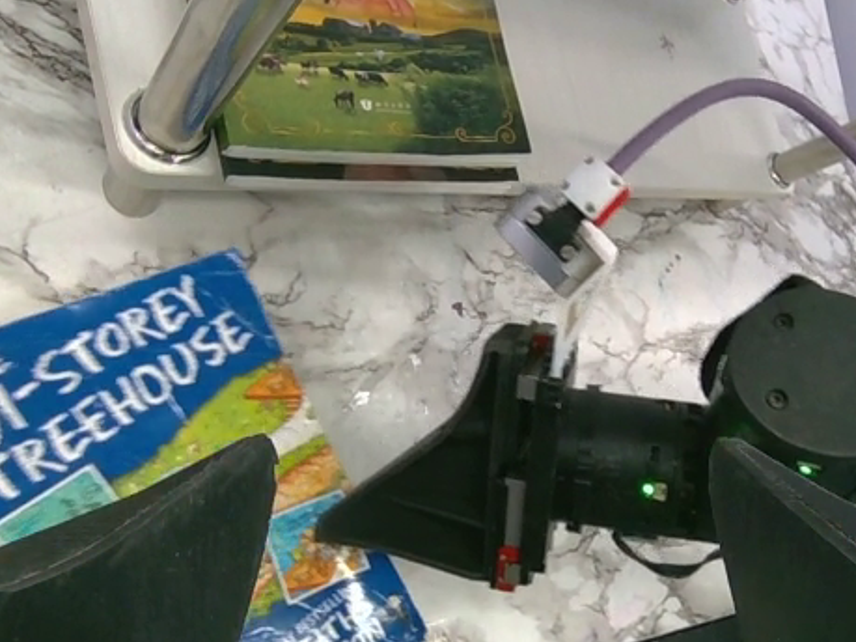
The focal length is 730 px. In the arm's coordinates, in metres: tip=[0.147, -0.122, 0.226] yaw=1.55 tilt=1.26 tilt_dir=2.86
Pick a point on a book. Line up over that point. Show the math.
Book: pixel (56, 411)
Going straight down, the gripper lands at: (188, 524)
Error right in the picture: about -0.058 m
Error up in the picture: about 0.037 m
Picture right, in the arm's axes = (cos(yaw), sin(yaw)) = (cos(1.55), sin(1.55)) = (0.021, 1.000)
Picture up, in the arm's axes = (-sin(yaw), cos(yaw)) = (-1.000, 0.021)
Move = error right * picture right + error up * picture up = -0.058 * (0.021, 1.000) + 0.037 * (-1.000, 0.021) = (-0.038, -0.057) m
New position = tip + move = (0.147, -0.122) + (-0.038, -0.057) = (0.109, -0.179) m
Distance to move = sqrt((-0.038)^2 + (-0.057)^2) = 0.069 m
Lined up already (within 0.02 m)? 0.069 >= 0.02, so no
